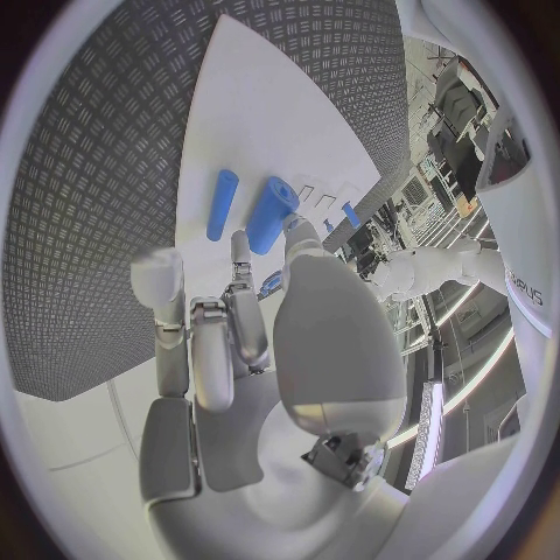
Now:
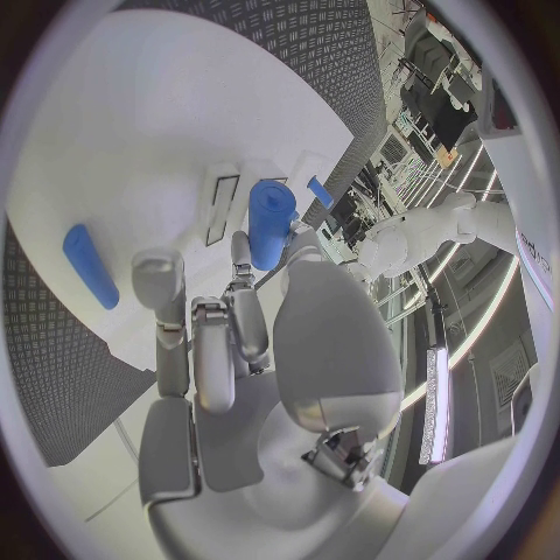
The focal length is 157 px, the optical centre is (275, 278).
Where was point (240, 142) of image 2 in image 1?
[315, 166]
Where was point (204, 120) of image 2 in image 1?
[305, 148]
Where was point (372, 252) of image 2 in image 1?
[383, 276]
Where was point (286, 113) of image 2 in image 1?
[342, 155]
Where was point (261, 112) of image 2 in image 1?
[331, 152]
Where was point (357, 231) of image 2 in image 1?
[370, 263]
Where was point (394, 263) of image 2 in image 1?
[402, 287]
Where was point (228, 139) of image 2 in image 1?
[311, 162]
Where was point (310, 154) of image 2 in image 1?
[348, 184]
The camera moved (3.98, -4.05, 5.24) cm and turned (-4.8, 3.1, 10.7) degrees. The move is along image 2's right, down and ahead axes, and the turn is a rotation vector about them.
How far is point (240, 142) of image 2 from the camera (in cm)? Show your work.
Same point in image 1: (315, 166)
Lens distortion: too large to triangulate
Depth by eye: about 9.1 cm
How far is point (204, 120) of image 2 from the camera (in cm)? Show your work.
Same point in image 1: (305, 148)
Lens distortion: too large to triangulate
Depth by eye: about 6.2 cm
